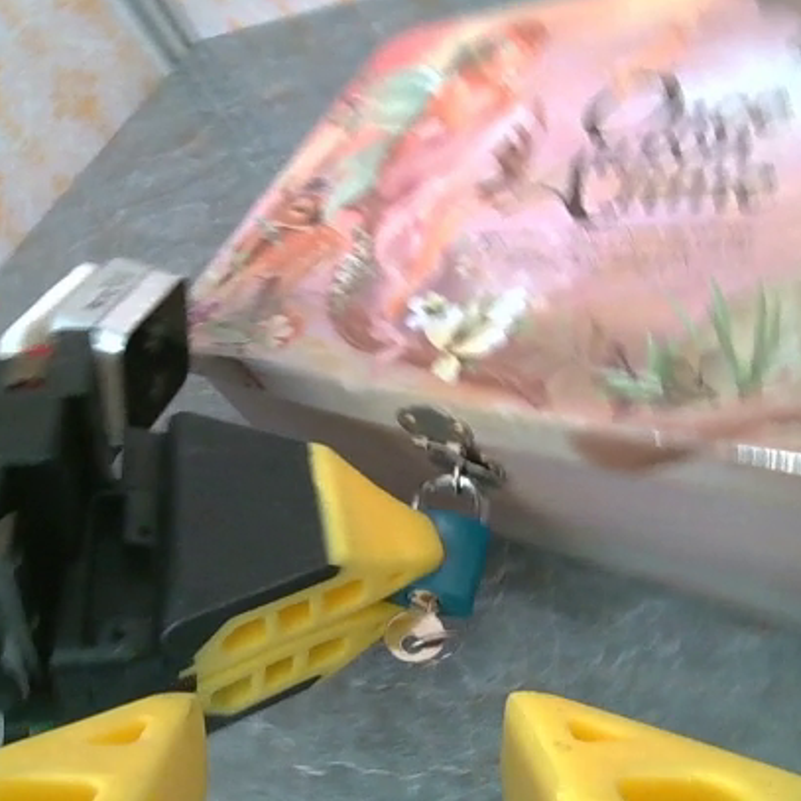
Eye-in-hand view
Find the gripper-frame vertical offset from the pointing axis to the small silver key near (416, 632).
Down: 5.1 cm
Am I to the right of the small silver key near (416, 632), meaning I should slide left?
No
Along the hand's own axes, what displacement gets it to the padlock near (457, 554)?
Right: 2.5 cm, down: 3.5 cm, forward: 8.8 cm
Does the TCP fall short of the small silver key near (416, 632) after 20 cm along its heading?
No
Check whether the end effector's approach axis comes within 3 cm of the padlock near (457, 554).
No
